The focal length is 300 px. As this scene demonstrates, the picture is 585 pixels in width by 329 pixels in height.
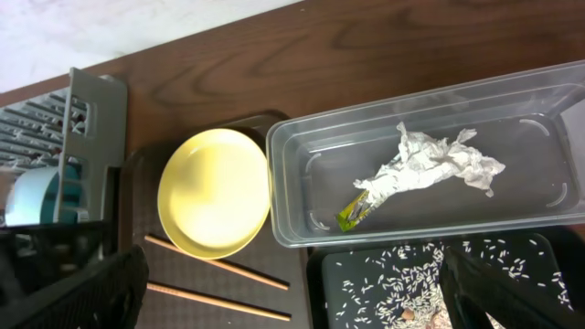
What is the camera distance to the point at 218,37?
0.507 m

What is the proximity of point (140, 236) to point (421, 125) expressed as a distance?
441 millimetres

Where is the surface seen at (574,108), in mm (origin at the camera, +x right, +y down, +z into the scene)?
(286, -55, 295)

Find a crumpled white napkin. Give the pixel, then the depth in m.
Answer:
[430,164], 0.313 m

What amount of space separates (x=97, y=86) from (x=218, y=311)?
16.00 inches

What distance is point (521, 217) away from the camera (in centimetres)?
31.7

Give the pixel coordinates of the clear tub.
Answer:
(529, 128)

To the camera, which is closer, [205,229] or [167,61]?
[205,229]

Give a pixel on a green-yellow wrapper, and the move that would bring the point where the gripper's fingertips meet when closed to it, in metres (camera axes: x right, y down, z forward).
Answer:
(355,212), offset (0.075, 0.021, 0.245)

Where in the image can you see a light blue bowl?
(33, 191)

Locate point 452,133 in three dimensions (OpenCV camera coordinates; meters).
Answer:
(0.196, -0.035, 0.355)

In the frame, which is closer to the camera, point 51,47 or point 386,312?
point 386,312

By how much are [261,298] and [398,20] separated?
0.424 m

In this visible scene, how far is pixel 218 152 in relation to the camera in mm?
454

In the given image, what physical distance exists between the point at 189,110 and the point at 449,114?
384 mm

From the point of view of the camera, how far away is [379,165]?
372mm

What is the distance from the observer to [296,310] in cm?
37.0

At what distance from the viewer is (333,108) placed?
419 millimetres

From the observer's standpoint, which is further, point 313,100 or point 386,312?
point 313,100

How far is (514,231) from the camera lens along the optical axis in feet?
1.043

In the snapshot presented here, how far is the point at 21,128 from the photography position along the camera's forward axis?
53.5 cm
